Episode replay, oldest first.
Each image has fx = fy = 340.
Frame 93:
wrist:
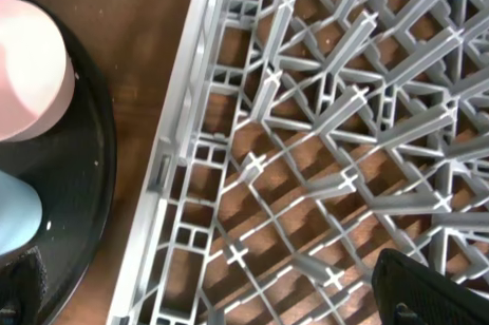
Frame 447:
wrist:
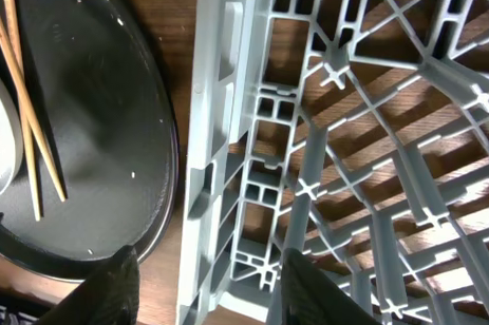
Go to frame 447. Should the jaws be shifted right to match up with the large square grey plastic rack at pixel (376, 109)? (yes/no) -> yes
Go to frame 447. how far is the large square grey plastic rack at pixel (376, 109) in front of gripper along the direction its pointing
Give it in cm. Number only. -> 12.0
